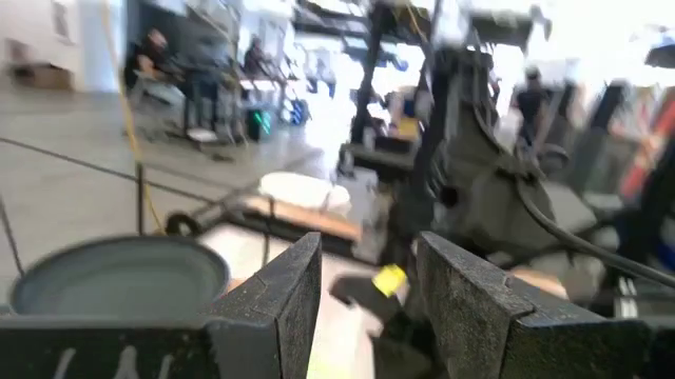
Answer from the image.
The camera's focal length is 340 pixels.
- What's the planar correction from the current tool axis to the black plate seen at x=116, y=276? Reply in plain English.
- Go 283 mm left and 181 mm down.
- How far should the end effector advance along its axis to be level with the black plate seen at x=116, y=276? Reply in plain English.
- It's 254 mm.
